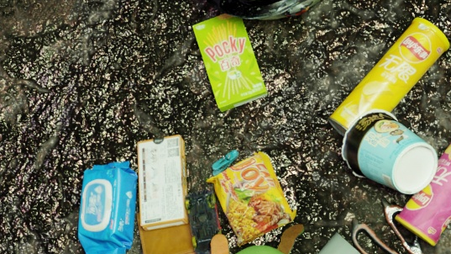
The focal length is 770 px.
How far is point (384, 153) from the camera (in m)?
1.09
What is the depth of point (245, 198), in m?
1.21
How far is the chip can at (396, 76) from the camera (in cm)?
121.3
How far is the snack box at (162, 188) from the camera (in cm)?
125.7
